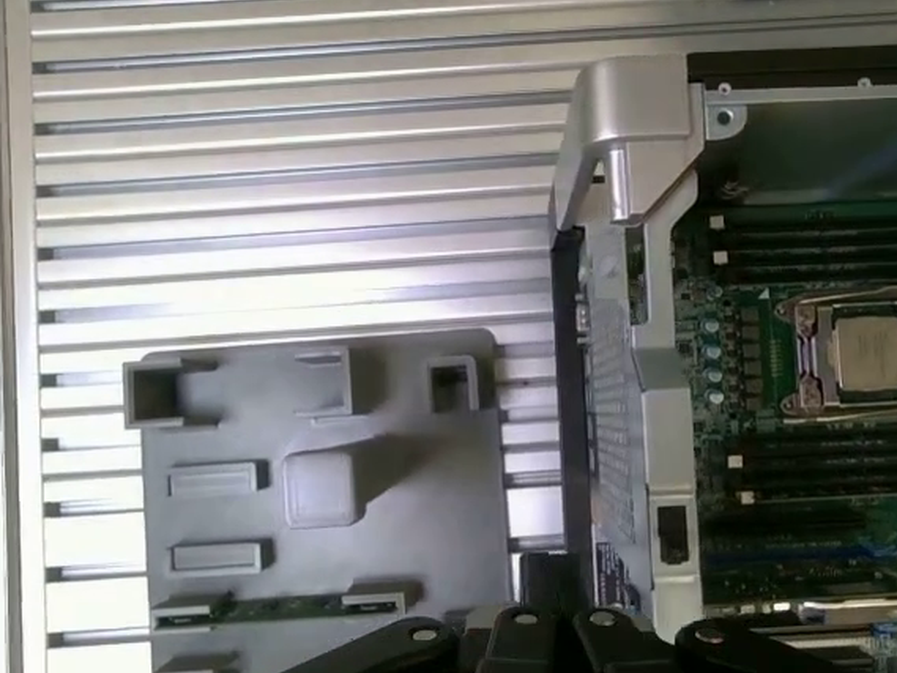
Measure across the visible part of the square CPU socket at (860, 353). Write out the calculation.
Physical size ≈ 7.5 cm
Edge pixels: (856, 291), (865, 418)
Size in the image = √((865 - 856)² + (418 - 291)²) = 127 px
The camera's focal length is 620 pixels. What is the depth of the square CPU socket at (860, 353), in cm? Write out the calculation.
Depth = focal length · physical size / size in the image = 620 · 7.5 / 127 = 36.6 cm
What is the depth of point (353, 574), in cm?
37.1
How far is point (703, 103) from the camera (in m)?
0.219
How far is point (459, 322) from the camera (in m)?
0.385
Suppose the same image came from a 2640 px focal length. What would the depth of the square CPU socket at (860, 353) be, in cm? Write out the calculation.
Depth = focal length · physical size / size in the image = 2640 · 7.5 / 127 = 155.9 cm
